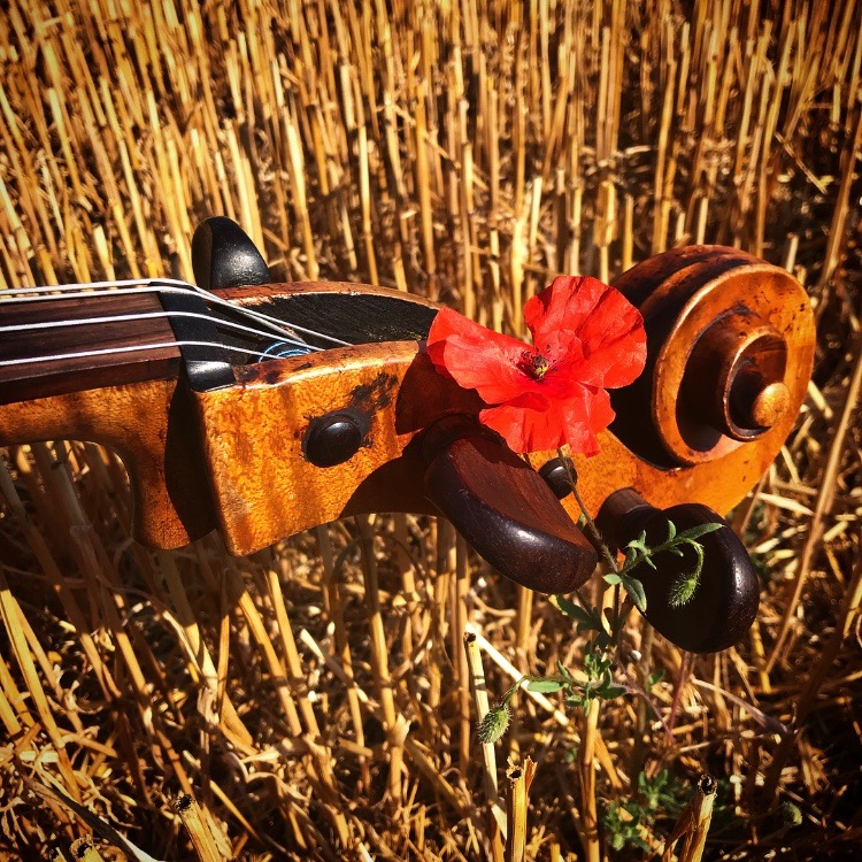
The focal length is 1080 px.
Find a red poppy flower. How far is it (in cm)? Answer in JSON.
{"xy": [547, 368], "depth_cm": 29.7}
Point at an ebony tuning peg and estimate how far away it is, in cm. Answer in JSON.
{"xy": [502, 507], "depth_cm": 28.5}
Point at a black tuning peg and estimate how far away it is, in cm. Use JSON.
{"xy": [225, 256], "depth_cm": 34.0}
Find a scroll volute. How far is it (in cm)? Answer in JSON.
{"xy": [714, 356], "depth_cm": 33.2}
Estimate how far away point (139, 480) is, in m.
0.304
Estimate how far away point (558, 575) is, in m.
0.289
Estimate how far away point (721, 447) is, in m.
0.358
